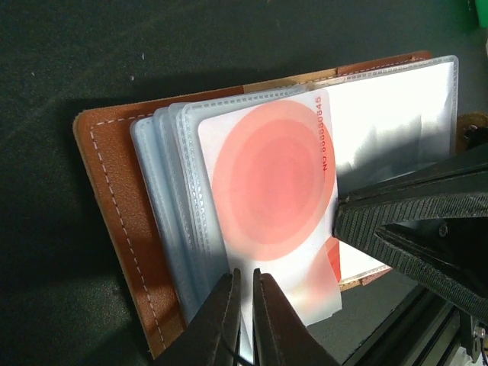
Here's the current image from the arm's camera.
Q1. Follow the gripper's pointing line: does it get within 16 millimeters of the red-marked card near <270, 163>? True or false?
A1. false

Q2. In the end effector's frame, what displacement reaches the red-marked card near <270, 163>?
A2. 8 millimeters right, 35 millimeters up, 20 millimeters forward

